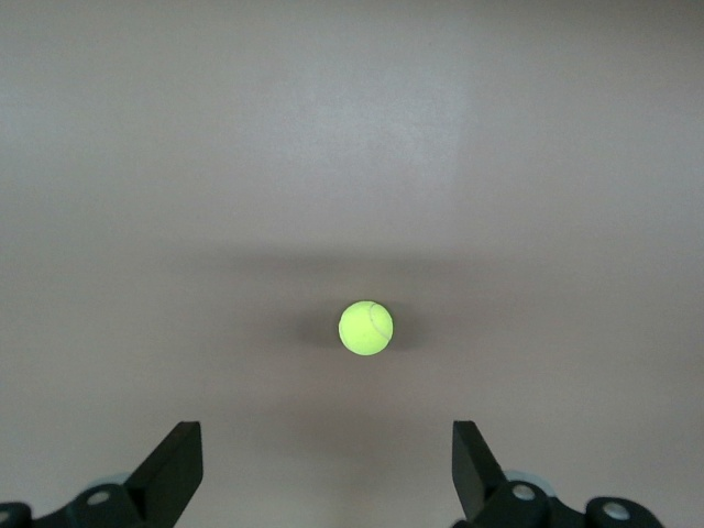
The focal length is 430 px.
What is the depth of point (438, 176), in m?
0.51
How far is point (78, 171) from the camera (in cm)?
51.3
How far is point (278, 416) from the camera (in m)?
0.58
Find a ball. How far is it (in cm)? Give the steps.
Pixel: (365, 328)
Opposite edges: (338, 328), (393, 328)
Size in the image = 393 − 338 = 55 px
Actual size ≈ 6.2 cm
Distance from the camera = focal length × actual size / size in the image = 430 × 6.2 / 55 = 48.5 cm
